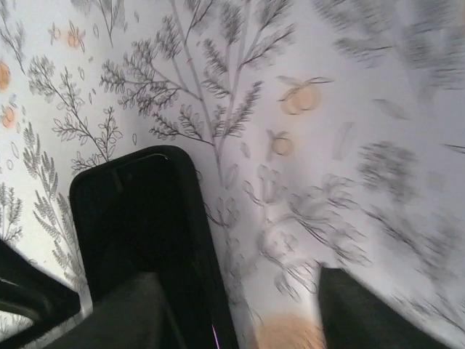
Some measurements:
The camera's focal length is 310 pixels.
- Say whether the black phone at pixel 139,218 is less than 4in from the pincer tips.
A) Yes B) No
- A
